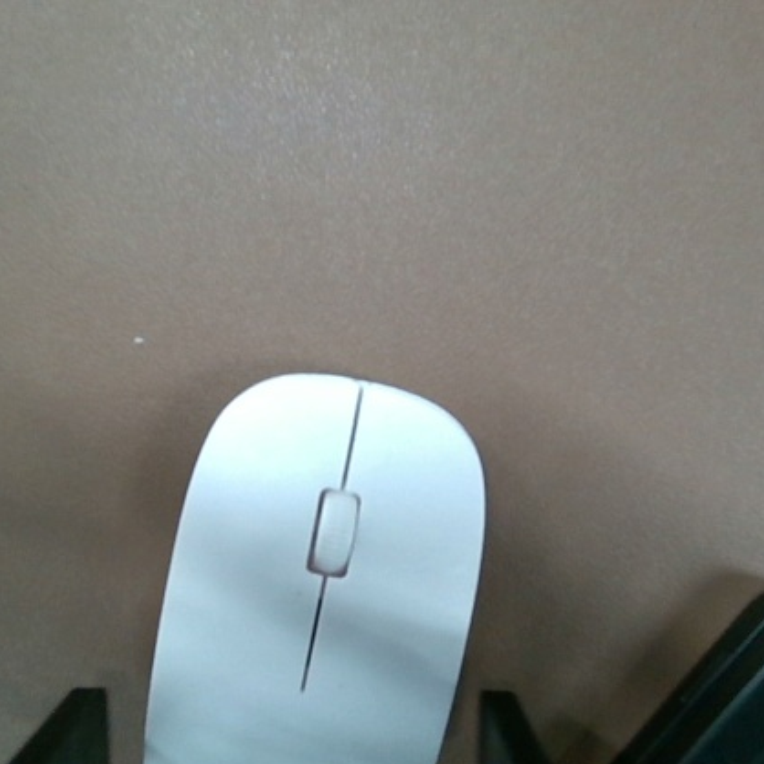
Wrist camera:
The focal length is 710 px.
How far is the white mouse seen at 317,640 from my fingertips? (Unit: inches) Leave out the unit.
1.5
